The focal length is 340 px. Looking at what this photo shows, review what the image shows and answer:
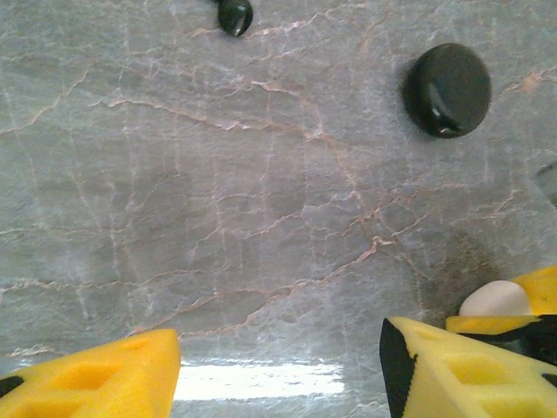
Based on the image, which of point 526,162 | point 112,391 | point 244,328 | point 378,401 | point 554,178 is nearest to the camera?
point 112,391

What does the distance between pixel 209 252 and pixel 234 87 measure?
0.252 ft

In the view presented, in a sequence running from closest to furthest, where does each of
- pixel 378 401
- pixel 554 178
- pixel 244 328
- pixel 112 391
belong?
pixel 112 391 < pixel 554 178 < pixel 244 328 < pixel 378 401

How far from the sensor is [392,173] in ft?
0.615

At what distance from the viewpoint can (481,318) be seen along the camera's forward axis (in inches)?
7.03

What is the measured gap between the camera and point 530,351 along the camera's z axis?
13.6 centimetres

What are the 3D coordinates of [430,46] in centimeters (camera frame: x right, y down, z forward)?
(8.8, -9.2, 19.2)

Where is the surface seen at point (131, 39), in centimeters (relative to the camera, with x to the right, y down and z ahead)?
(-6.0, -7.2, 14.3)

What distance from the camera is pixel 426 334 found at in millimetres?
77

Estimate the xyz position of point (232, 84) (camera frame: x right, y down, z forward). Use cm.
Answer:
(-1.9, -5.8, 15.8)

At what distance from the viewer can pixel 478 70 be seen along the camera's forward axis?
7.10 inches

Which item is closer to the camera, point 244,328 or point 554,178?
point 554,178

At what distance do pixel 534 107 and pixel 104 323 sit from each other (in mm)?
278

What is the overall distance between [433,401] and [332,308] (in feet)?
0.391

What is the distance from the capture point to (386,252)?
0.188 metres

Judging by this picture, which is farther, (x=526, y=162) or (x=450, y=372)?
(x=526, y=162)

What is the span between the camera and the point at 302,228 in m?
0.171

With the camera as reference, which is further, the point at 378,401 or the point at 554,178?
the point at 378,401

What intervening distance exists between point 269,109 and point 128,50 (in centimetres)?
6.5

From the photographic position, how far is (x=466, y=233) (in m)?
0.206

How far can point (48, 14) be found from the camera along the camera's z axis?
133 millimetres

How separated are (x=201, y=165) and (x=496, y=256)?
190 millimetres

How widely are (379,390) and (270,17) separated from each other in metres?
0.204
